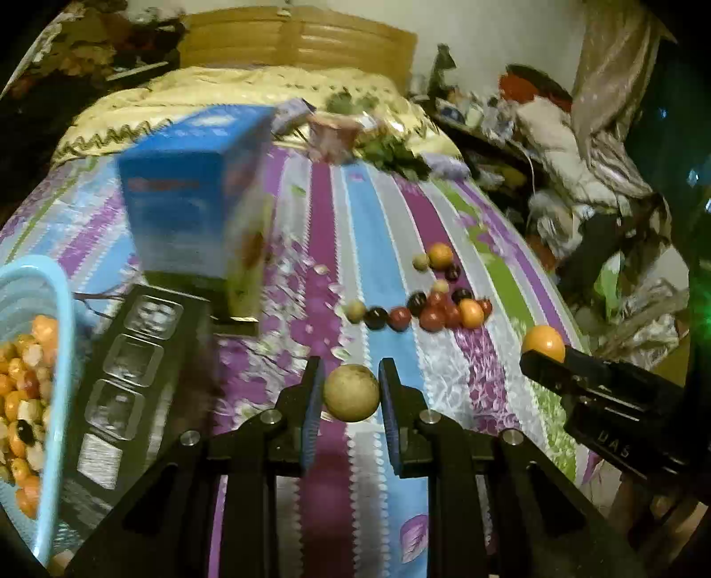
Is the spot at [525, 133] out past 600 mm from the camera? Yes
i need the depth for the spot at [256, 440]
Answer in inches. Approx. 2.6 in
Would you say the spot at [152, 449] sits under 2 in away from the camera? No
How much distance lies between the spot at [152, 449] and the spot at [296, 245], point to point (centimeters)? Approx. 29.5 cm
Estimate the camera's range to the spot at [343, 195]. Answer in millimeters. Approx. 489 mm
